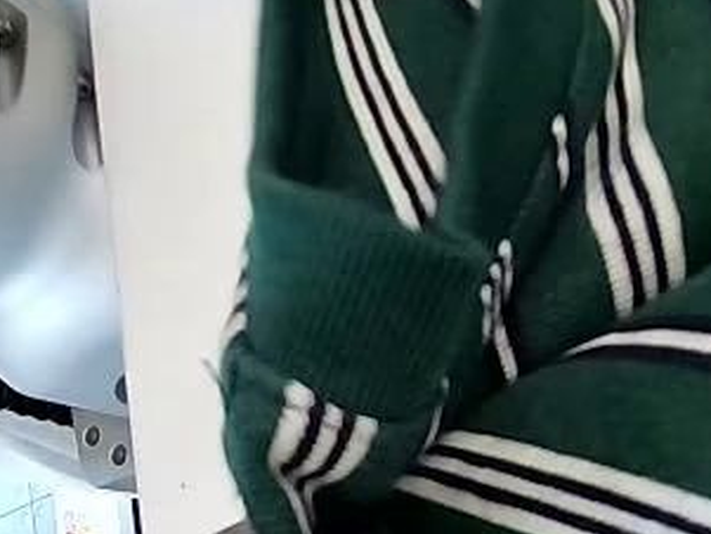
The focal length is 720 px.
camera-nearest of the spot at 655,197 and the spot at 579,433 = the spot at 579,433
the spot at 624,298 depth estimate = 10.1 cm
the spot at 617,67 depth (from camera) = 11.9 cm
